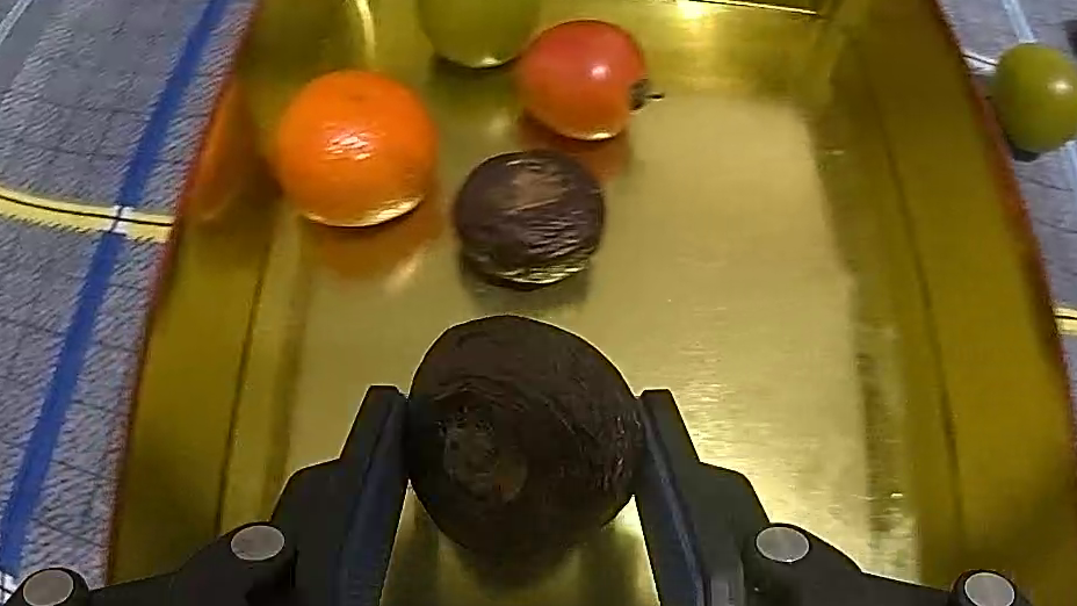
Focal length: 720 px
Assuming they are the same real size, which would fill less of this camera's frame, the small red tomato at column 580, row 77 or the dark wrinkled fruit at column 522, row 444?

the small red tomato

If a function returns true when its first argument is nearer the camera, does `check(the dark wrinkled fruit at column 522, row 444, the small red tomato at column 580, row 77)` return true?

yes

